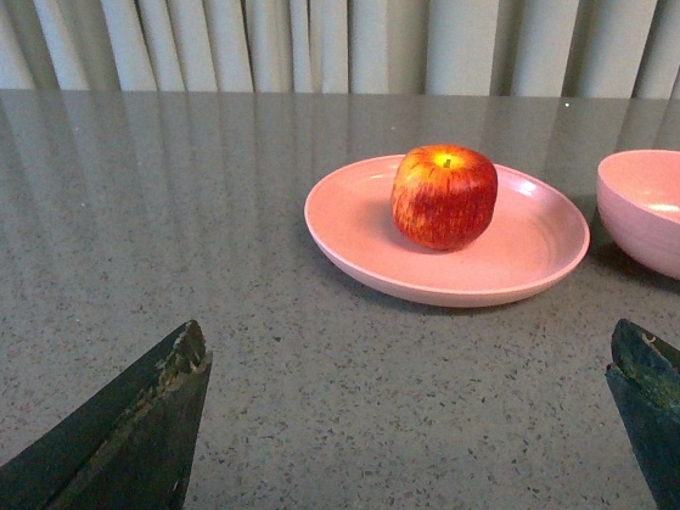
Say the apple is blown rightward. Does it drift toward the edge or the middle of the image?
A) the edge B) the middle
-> A
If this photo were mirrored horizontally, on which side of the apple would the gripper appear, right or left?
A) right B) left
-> A
